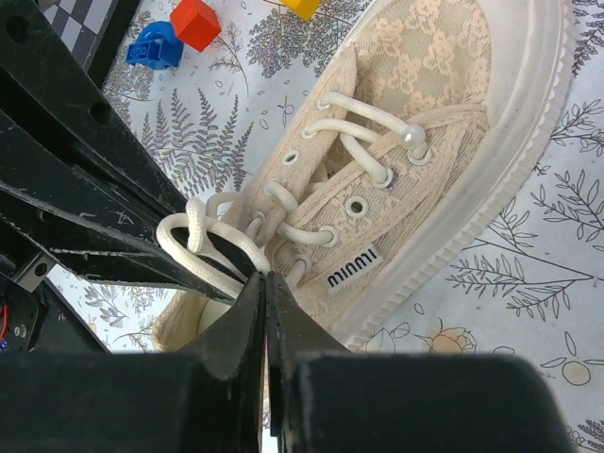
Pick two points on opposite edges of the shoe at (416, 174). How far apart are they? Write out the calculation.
Real size ≈ 9.9 cm
Edges: (319, 79), (477, 233)
Size in pixels = √((477 − 319)² + (233 − 79)²) = 221 px
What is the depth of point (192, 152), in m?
0.314
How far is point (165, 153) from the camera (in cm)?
33.3
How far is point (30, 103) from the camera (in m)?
0.127
